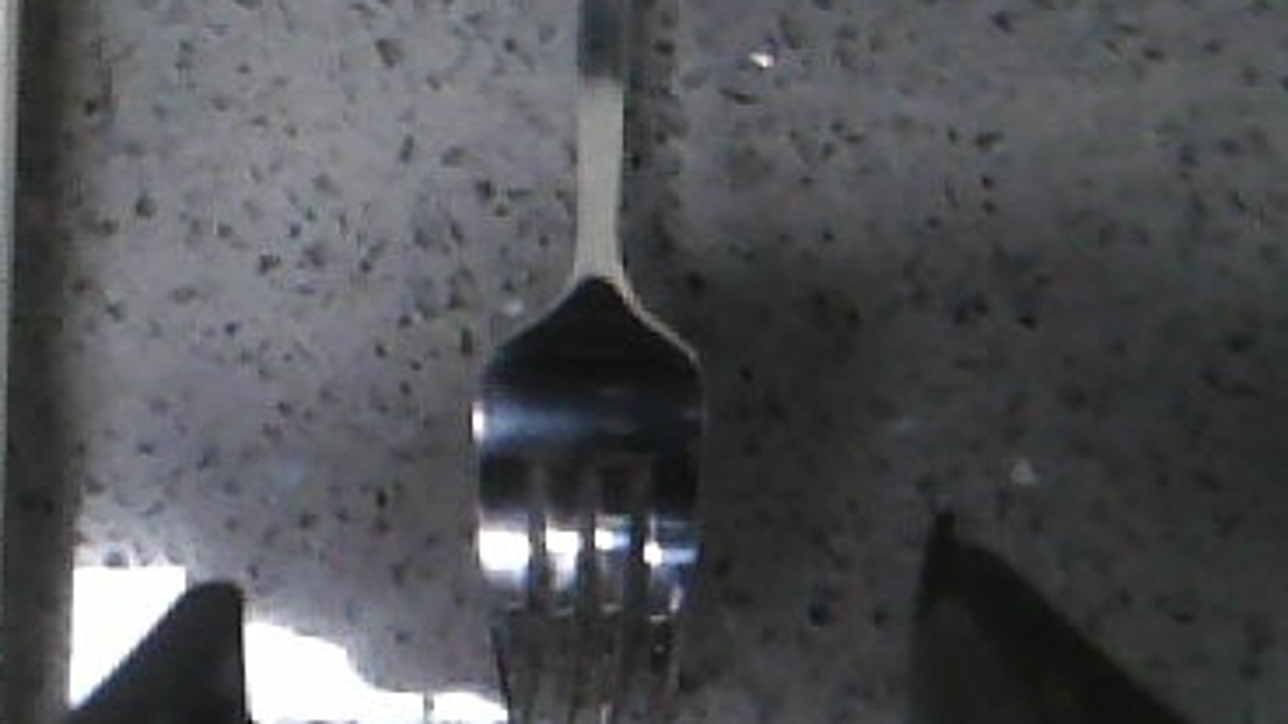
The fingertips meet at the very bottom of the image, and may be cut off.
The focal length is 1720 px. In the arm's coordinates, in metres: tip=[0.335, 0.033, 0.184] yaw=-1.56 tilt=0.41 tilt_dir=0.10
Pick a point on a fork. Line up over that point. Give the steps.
Fork: at (586, 410)
Where the gripper would land: (621, 552)
Error right in the picture ≈ -0.004 m
Error up in the picture ≈ 0.015 m
Picture right, in the arm's axes = (cos(yaw), sin(yaw)) = (cos(-1.56), sin(-1.56)) = (0.011, -1.000)
Picture up, in the arm's axes = (-sin(yaw), cos(yaw)) = (1.000, 0.011)
Move = error right × picture right + error up × picture up = -0.004 × (0.011, -1.000) + 0.015 × (1.000, 0.011) = (0.015, 0.004) m
New position = tip + move = (0.335, 0.033) + (0.015, 0.004) = (0.350, 0.037) m
Distance to move = √(0.015² + 0.004²) = 0.016 m
Lined up to begin with (within 0.02 m)? 0.016 < 0.02, so yes
